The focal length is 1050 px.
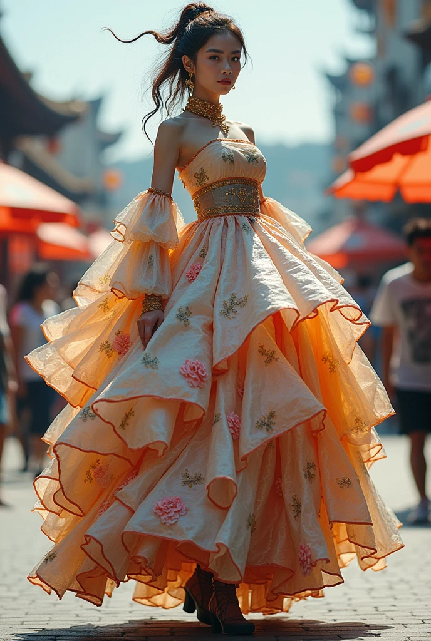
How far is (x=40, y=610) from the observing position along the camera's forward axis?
422cm

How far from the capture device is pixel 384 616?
3.99m

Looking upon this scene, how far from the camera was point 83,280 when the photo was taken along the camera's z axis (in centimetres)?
418

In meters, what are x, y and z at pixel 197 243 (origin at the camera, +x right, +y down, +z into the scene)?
(-0.07, -0.30, 4.11)

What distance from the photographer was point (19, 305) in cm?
945

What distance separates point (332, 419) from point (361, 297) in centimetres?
1172

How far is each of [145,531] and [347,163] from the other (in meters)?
3.54

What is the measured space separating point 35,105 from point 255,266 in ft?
52.8

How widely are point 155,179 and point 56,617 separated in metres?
1.75

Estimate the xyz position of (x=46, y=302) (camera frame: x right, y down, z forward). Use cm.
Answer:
(-161, -17, 1005)

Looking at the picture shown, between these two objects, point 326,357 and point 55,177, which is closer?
point 326,357

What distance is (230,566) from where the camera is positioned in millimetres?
3457

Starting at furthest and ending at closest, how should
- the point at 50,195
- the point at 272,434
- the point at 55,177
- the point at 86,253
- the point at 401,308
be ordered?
the point at 55,177 → the point at 86,253 → the point at 50,195 → the point at 401,308 → the point at 272,434

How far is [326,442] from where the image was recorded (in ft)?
12.3

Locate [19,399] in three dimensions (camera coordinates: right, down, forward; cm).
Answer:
(-188, 76, 1010)

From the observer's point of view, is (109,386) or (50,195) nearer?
(109,386)

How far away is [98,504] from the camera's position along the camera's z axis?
3.70 m

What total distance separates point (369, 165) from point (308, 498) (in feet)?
9.92

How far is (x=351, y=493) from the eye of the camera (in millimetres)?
3682

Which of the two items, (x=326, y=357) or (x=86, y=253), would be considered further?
(x=86, y=253)

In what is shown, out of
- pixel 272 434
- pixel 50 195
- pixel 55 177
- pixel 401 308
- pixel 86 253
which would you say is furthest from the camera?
pixel 55 177

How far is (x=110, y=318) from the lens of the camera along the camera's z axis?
409 cm

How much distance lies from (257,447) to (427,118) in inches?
133
